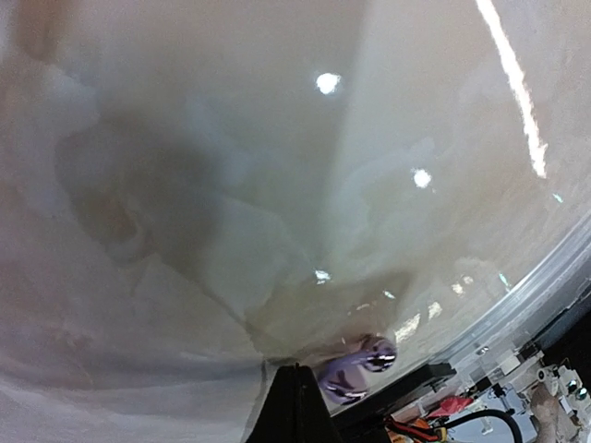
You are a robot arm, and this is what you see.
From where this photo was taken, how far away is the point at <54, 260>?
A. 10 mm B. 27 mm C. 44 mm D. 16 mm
C. 44 mm
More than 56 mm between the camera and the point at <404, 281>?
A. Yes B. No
A. Yes
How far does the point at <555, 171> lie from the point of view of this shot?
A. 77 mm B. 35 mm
A. 77 mm
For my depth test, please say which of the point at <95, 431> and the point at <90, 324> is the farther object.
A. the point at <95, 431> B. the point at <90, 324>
A. the point at <95, 431>
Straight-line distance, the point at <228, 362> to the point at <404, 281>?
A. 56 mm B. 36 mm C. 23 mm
A. 56 mm
